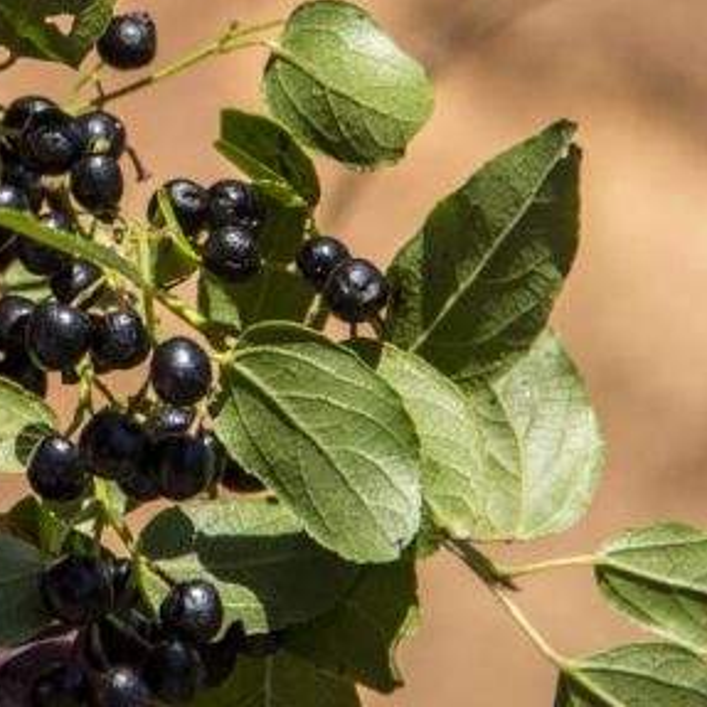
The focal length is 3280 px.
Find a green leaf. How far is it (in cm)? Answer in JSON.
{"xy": [491, 259], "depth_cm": 42.9}
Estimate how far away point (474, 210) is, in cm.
43.1
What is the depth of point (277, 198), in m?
0.426
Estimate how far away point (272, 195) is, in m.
0.426
